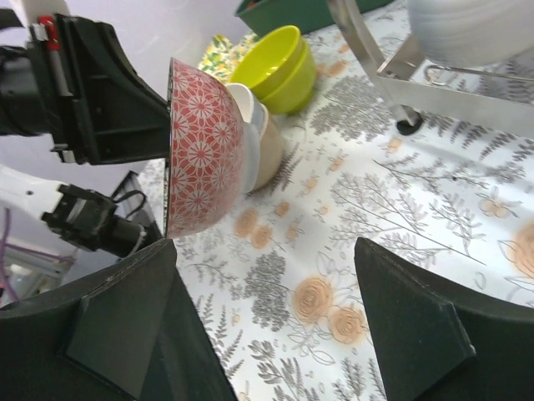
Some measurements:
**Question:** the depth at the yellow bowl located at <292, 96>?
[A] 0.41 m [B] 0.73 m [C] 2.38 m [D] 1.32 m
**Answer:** [A] 0.41 m

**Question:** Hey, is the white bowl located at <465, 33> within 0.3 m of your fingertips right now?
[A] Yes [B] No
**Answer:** [A] Yes

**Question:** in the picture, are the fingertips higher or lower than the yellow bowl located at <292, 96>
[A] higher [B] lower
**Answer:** [B] lower

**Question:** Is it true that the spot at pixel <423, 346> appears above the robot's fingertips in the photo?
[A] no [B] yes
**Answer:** [A] no

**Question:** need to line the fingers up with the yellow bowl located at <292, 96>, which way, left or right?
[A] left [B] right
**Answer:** [B] right

